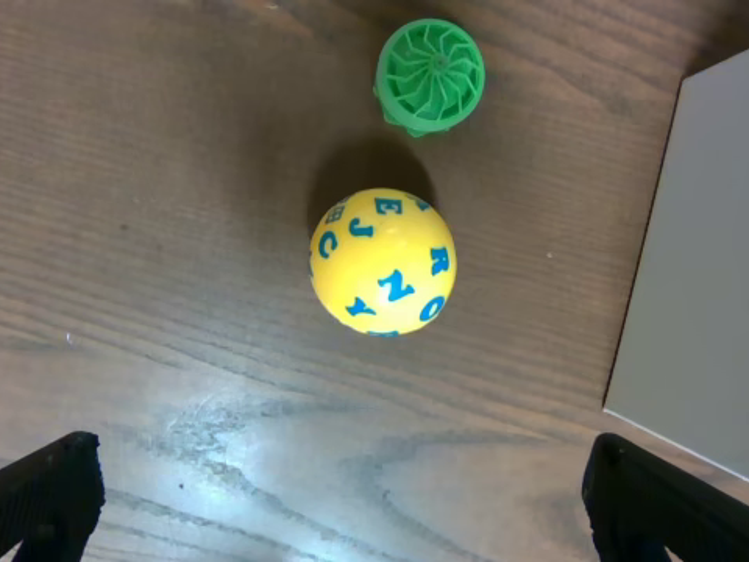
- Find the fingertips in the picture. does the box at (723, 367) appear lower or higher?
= higher
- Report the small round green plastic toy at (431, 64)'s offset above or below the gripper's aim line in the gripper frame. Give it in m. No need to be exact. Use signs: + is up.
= 0.06
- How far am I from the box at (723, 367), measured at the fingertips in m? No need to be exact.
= 0.19
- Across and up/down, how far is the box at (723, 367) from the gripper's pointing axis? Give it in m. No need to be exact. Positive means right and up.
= 0.16, -0.05
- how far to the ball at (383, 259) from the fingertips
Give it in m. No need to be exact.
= 0.11
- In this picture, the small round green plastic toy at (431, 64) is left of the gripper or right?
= right
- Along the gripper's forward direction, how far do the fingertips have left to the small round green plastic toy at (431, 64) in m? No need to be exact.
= 0.19
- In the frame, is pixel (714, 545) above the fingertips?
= no
